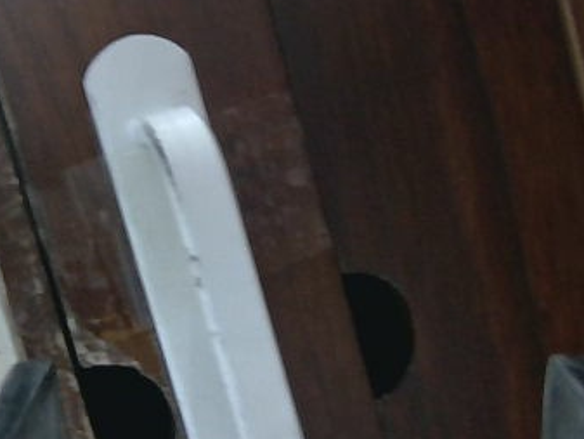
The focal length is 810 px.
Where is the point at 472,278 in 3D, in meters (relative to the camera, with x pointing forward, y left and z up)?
(0.257, -0.055, -0.018)

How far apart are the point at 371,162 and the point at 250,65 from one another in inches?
1.85

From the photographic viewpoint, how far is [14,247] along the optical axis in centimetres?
20.8

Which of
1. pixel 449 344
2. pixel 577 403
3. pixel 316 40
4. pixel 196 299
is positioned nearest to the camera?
pixel 577 403

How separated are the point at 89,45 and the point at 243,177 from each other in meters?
0.06

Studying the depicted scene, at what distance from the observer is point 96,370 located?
8.58 inches

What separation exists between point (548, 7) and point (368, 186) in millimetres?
85

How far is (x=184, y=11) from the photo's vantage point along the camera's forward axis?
0.719 ft

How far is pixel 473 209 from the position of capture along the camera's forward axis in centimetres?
25.6

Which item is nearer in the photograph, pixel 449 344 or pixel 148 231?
pixel 148 231

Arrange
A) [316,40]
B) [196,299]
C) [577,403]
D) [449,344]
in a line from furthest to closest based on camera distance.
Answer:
[449,344] → [316,40] → [196,299] → [577,403]

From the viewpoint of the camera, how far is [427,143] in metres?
0.25

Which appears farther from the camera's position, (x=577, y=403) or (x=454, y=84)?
(x=454, y=84)

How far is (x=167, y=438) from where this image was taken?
0.23m

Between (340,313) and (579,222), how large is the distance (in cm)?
8.8

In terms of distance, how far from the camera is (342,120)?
0.24 m

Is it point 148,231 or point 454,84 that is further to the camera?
point 454,84

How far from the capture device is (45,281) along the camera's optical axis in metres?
0.21

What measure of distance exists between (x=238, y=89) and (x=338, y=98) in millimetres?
31

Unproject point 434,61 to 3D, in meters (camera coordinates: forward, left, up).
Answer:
(0.248, -0.043, 0.048)

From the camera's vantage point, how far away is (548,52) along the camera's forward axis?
261 millimetres

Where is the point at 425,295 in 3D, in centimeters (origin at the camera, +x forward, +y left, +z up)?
(25.2, -4.0, -2.3)

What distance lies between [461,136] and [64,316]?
130 mm
